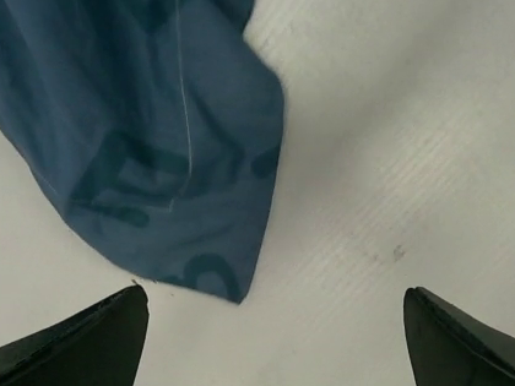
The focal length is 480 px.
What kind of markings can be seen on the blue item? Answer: It has darker, curved and blocky printed shapes on it.
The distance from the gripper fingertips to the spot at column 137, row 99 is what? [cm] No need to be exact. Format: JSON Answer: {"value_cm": 14}
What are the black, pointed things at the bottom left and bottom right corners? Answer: Gripper fingers
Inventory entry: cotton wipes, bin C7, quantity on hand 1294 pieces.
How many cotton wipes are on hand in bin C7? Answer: There are 1294 pieces on hand in bin C7.
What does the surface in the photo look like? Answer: It is a plain, pale, off-white surface with a few small dark smudges.
